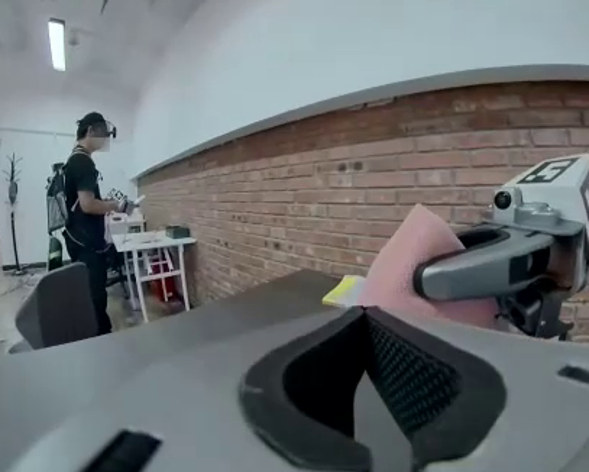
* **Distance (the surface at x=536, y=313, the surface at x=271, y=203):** 44.2 inches
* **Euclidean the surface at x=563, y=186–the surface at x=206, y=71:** 75.8 inches
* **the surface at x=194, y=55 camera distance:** 61.3 inches
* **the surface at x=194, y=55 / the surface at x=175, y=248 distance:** 66.2 inches
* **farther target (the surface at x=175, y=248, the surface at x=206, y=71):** the surface at x=175, y=248
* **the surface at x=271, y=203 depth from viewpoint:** 45.5 inches
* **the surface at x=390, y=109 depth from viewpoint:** 25.1 inches
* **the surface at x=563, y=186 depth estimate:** 3.1 inches
